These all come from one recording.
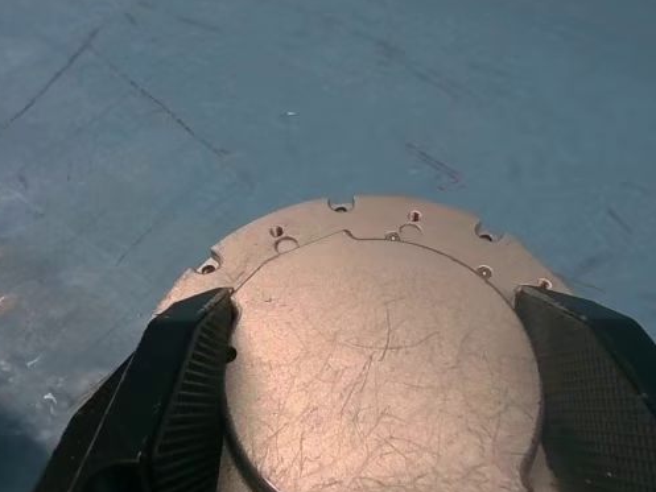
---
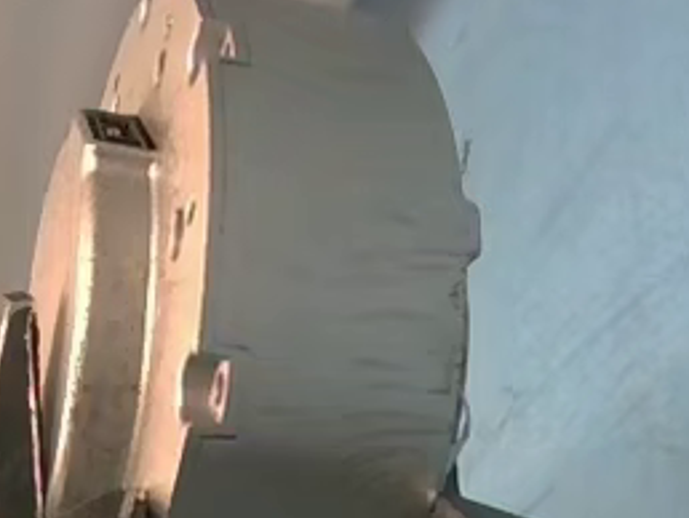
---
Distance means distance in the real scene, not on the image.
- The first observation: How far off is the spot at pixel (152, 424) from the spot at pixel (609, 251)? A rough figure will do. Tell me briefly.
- Just about 6 inches.
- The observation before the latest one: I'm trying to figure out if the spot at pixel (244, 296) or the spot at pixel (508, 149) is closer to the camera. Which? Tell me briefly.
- I'd say the spot at pixel (244, 296).
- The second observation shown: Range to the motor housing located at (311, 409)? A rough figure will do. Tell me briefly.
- Roughly 3 inches from the viewpoint.
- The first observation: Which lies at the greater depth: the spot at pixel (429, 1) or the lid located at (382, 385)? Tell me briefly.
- The spot at pixel (429, 1) is the farther one.
